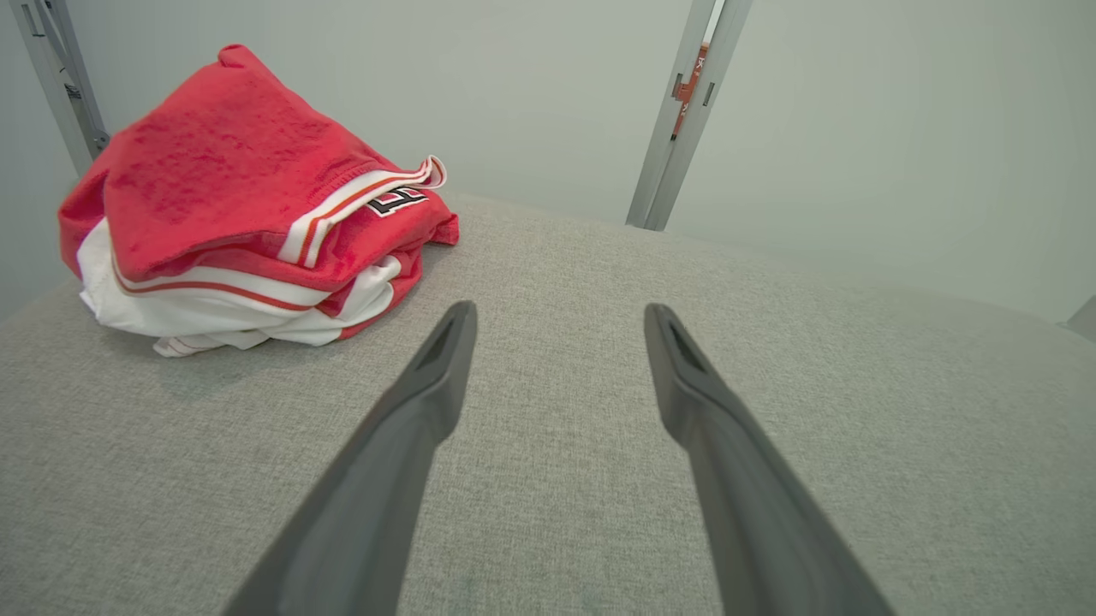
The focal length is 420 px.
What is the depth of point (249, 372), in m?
0.22
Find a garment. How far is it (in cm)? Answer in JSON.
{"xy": [249, 228], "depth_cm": 19.5}
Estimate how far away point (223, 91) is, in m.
0.20
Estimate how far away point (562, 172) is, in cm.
73.5
